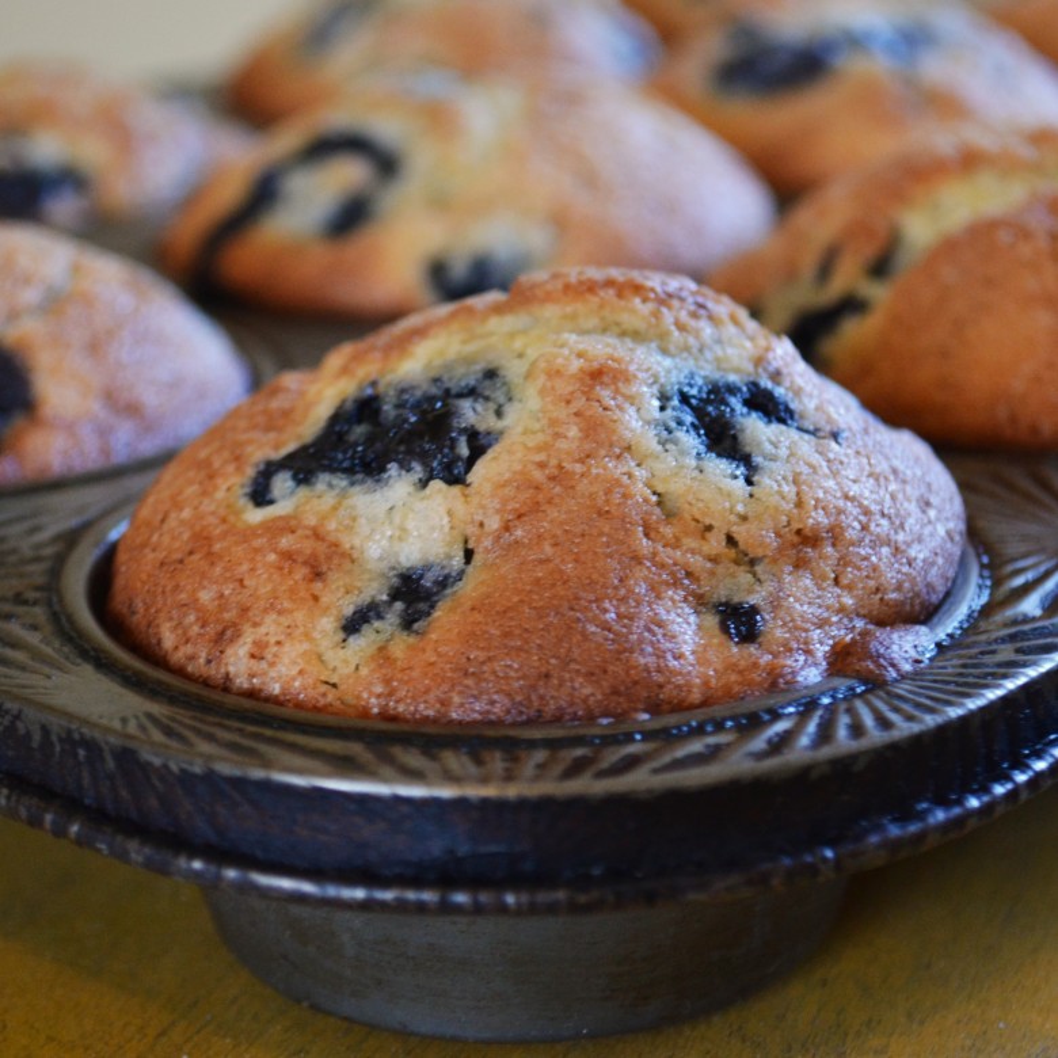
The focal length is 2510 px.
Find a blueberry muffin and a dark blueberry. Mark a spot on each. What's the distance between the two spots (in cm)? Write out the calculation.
Blueberry muffin: at (543, 521), depth ~ 19.6 cm
Dark blueberry: at (398, 436), depth ~ 20.6 cm
Difference in the image plane ~ 1.4 cm
Depth difference = 20.6 - 19.6 = 1.0 cm
Distance = sqrt(difference in the image plane**2 + depth difference**2) = sqrt(1.4**2 + 1.0**2) = 1.7 cm
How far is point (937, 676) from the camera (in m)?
0.19
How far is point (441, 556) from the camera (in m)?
0.20
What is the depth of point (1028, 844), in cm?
21.8
